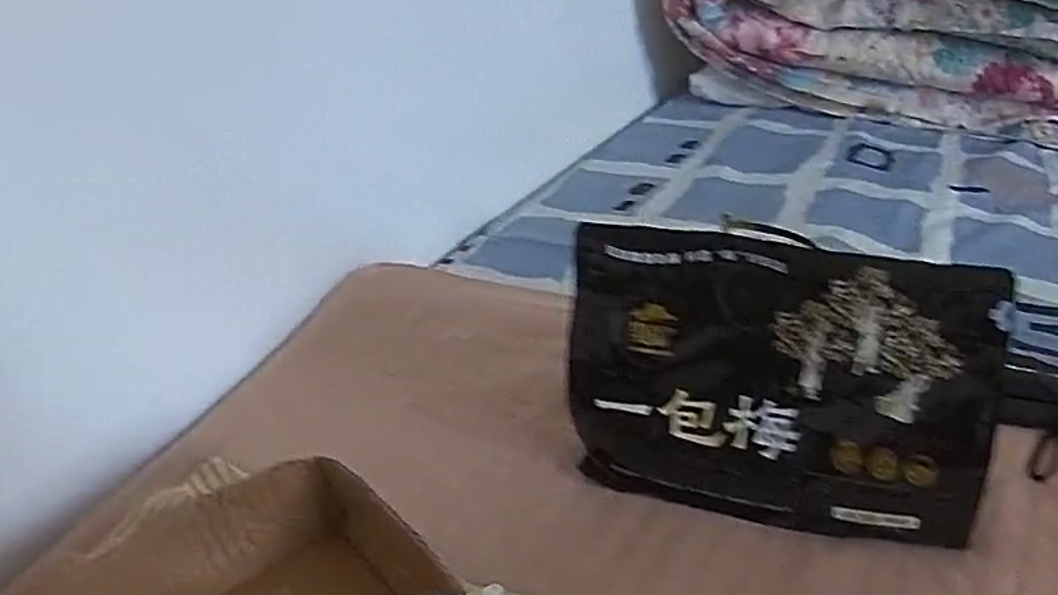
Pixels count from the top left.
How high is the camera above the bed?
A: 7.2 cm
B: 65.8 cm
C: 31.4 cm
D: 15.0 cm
C: 31.4 cm
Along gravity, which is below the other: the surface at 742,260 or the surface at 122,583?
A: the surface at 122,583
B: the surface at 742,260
A: the surface at 122,583
